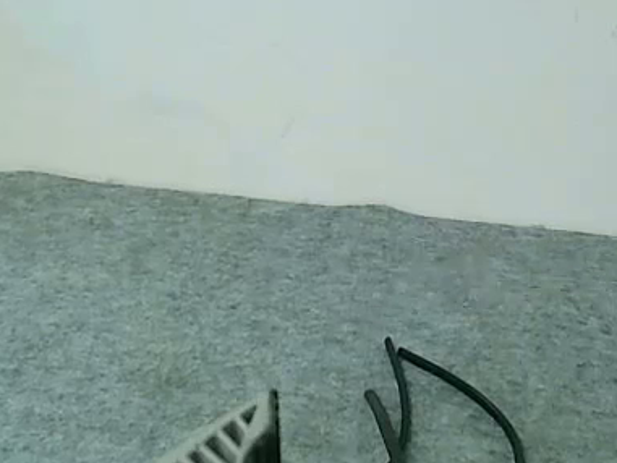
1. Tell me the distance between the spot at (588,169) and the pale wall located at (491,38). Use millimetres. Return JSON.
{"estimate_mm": 122}
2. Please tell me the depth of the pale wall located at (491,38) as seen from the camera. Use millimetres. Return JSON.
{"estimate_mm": 499}
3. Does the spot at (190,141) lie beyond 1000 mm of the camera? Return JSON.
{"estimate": false}
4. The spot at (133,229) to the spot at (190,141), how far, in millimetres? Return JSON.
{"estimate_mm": 94}
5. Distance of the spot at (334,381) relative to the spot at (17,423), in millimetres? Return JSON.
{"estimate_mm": 172}
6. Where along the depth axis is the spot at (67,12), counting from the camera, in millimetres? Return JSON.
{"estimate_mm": 584}
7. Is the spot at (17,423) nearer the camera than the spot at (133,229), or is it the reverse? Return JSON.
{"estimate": "spot at (17,423)"}
